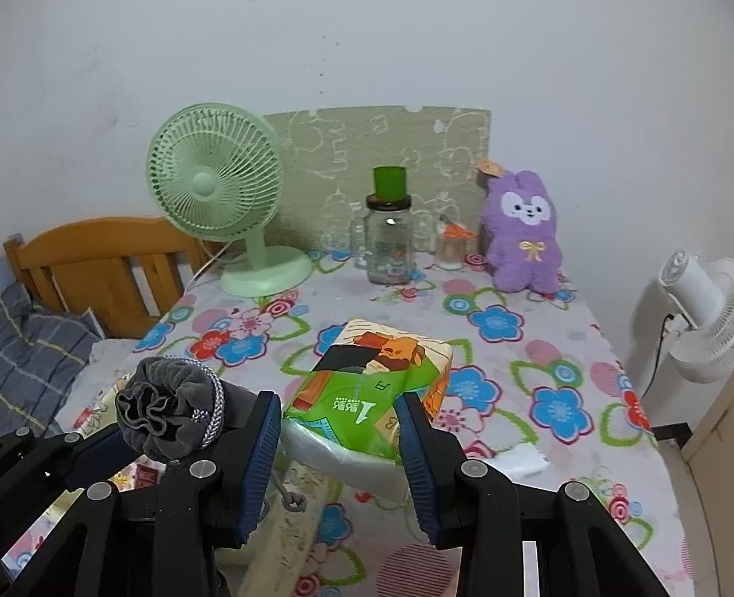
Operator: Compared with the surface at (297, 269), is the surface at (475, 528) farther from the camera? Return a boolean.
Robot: False
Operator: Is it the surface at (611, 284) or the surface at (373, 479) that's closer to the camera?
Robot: Between the surface at (611, 284) and the surface at (373, 479), the lens is nearest to the surface at (373, 479).
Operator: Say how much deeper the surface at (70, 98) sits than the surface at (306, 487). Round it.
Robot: Relative to the surface at (306, 487), the surface at (70, 98) is further back by 33 cm.
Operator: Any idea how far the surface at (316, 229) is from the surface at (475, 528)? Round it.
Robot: The straight-line distance between the surface at (316, 229) and the surface at (475, 528) is 68 cm.
